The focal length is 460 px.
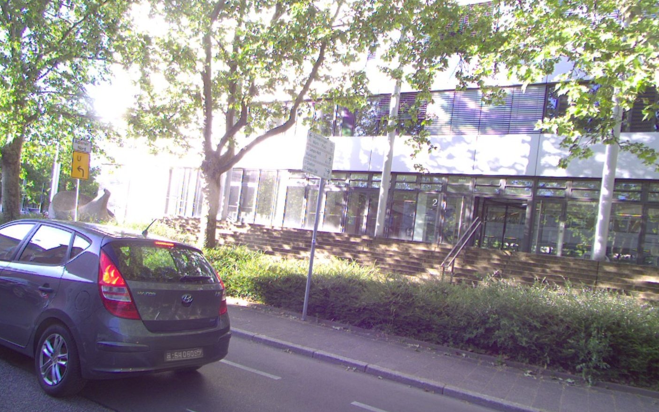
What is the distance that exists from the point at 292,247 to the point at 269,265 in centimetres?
776

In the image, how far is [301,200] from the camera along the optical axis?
26.8m

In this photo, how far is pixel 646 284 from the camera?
43.3 ft

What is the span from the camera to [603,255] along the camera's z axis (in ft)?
48.6

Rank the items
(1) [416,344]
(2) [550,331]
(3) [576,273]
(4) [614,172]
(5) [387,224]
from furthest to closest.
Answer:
(5) [387,224], (4) [614,172], (3) [576,273], (1) [416,344], (2) [550,331]

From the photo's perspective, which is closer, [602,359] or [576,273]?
[602,359]

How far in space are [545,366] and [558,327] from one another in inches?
24.3

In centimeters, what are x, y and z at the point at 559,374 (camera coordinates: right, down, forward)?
(348, 246, 702)

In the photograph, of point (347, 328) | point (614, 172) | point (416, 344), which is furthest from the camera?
point (614, 172)

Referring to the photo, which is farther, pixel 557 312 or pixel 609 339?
pixel 557 312

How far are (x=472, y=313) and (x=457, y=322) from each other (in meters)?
0.28

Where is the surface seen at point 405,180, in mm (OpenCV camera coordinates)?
(4440, -1393, 27645)

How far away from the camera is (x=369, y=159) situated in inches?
922

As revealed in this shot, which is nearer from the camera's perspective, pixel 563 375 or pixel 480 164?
pixel 563 375

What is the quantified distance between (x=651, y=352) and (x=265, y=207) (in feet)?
104

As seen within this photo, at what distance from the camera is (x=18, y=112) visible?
1667 centimetres

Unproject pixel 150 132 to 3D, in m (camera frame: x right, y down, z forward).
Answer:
(-4.76, -1.88, 12.32)

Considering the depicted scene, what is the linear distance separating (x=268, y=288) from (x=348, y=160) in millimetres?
14654

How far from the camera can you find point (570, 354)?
23.1ft

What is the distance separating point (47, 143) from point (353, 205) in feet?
64.8

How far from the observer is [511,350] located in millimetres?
7424

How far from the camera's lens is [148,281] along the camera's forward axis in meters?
4.00

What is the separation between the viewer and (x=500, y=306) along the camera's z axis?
7.98 metres
